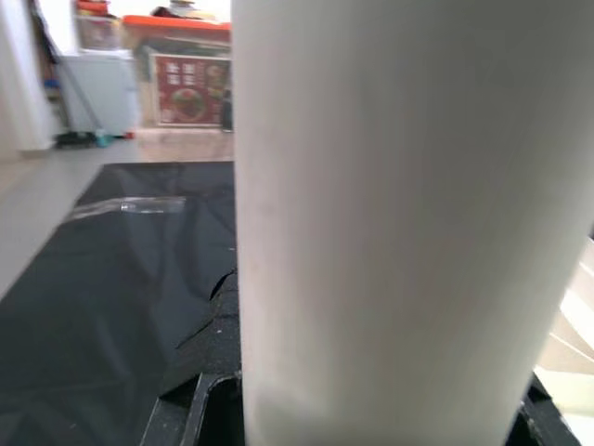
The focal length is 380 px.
depth check: the spot at <372, 178> beyond the spot at <146, 117>?
No.
Quick one: depth of the spot at <463, 207>?
Around 4.5 cm.
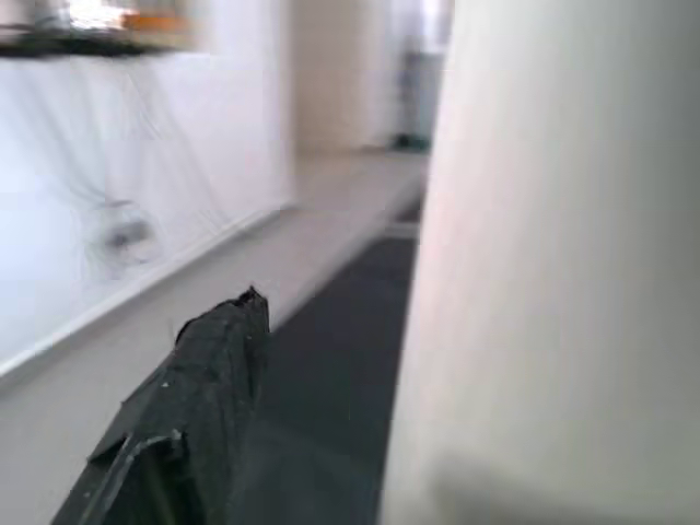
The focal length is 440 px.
depth check: the spot at <254, 374> beyond the spot at <632, 155>?
Yes.
Quick one: depth of the spot at <657, 58>?
Around 6.2 cm.
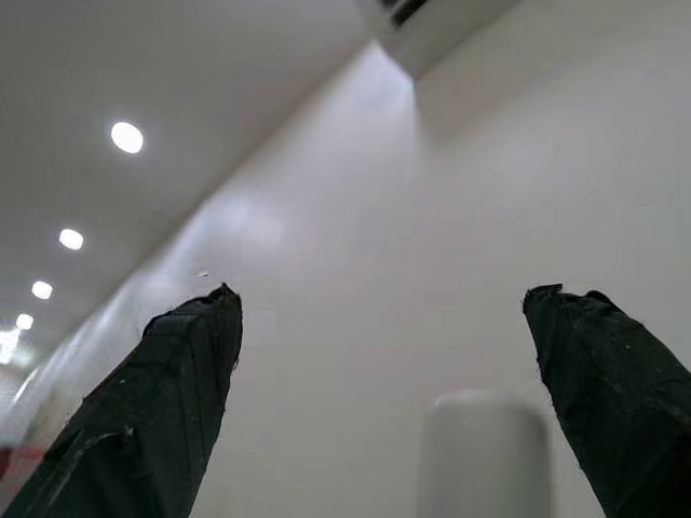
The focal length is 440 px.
Quick one: depth of the spot at <570, 384>?
Around 8.1 cm.
